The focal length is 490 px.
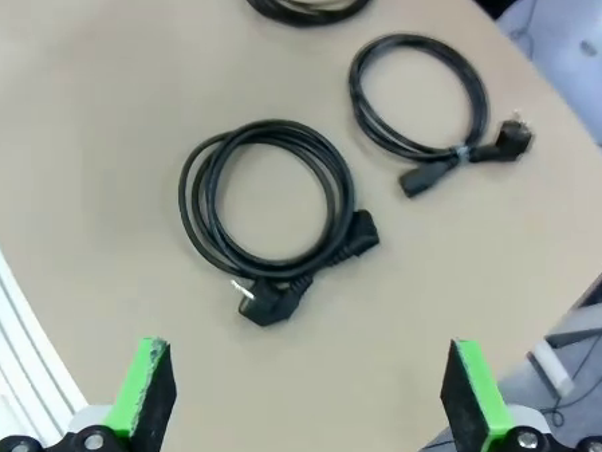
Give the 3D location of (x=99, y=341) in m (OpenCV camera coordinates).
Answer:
(-0.181, 0.101, 0.400)

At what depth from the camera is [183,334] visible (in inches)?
16.07

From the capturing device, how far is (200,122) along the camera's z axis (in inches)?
18.16

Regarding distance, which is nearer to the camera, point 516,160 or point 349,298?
point 349,298

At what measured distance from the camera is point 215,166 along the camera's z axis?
43.1 cm

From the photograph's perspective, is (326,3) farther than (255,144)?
Yes

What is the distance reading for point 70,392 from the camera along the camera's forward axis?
0.514m

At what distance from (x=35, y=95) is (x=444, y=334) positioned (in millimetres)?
486

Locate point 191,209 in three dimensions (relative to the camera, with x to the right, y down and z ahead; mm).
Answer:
(-101, -16, 439)

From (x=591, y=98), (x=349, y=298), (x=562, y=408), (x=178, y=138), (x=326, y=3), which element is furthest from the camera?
(x=591, y=98)

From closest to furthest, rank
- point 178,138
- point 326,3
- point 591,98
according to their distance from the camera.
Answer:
1. point 178,138
2. point 326,3
3. point 591,98

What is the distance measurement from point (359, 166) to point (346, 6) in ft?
0.655

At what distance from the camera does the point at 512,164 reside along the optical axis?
0.476 metres

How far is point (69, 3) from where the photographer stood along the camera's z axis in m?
0.494

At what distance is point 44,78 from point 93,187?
0.501 ft

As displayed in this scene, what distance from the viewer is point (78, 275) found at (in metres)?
0.414

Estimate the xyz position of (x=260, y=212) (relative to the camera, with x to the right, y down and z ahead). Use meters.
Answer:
(-0.037, -0.012, 0.442)

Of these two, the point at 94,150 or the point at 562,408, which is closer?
the point at 94,150

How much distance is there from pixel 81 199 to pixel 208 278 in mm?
149

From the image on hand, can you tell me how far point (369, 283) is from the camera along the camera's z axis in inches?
17.03

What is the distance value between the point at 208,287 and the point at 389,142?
218mm

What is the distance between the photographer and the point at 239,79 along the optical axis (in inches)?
18.77

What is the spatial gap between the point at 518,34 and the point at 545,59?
139 millimetres
